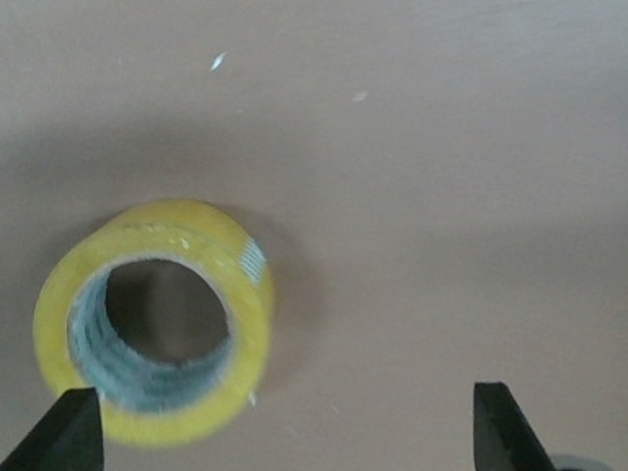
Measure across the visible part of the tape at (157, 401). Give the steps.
True size ≈ 10.4 cm
Edge pixels: (72, 250), (252, 392)
Size in the image = √((252 - 72)² + (392 - 250)²) = 229 px
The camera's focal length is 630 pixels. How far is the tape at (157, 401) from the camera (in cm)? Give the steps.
Depth = focal length · true size / size in the image = 630 · 10.4 / 229 = 28.6 cm
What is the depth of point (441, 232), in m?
0.330
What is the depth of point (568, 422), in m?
0.348
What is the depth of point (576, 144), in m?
0.323
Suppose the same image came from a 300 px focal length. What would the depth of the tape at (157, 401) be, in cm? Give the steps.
Depth = focal length · true size / size in the image = 300 · 10.4 / 229 = 13.6 cm
